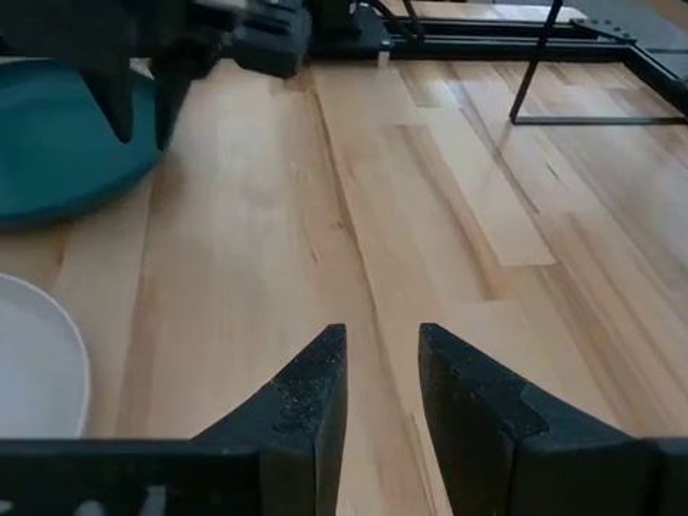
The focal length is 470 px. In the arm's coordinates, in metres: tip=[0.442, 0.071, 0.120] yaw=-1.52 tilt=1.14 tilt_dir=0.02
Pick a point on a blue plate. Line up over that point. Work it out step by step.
Blue plate: at (10, 158)
Going straight down, the gripper lands at: (347, 514)
Gap right in the picture ~ -0.247 m
Gap up in the picture ~ 0.225 m
Picture right, in the arm's axes = (cos(yaw), sin(yaw)) = (cos(-1.52), sin(-1.52)) = (0.051, -0.999)
Picture up, in the arm's axes = (-sin(yaw), cos(yaw)) = (0.999, 0.051)
Move = gap right * picture right + gap up * picture up = -0.247 * (0.051, -0.999) + 0.225 * (0.999, 0.051) = (0.212, 0.258) m
New position = tip + move = (0.442, 0.071) + (0.212, 0.258) = (0.654, 0.329) m
Distance to move = sqrt(0.212**2 + 0.258**2) = 0.334 m
Already lined up (within 0.02 m)? 0.334 >= 0.02, so no
